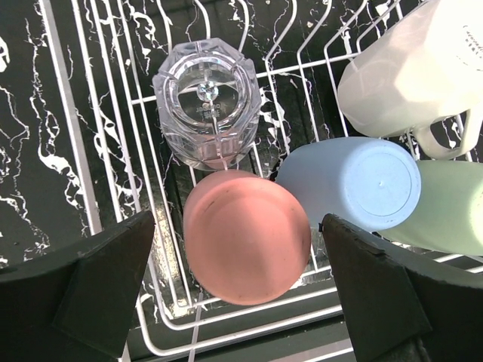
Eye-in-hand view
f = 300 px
If this photo were rotated 180 degrees, which side of the salmon-pink cup at (x=245, y=225) would the cream-white mug be on: right or left? left
Scrolling through this picture from its upper end, which of the cream-white mug or the salmon-pink cup at (x=245, y=225) do you come across first? the cream-white mug
Suppose the salmon-pink cup at (x=245, y=225) leans over sideways onto the cream-white mug. Which side of the salmon-pink cup at (x=245, y=225) should be propped, right or left, camera's view? right
Should someone who says the blue cup at (x=363, y=180) appears left of the gripper in the wrist camera view be corrected? yes
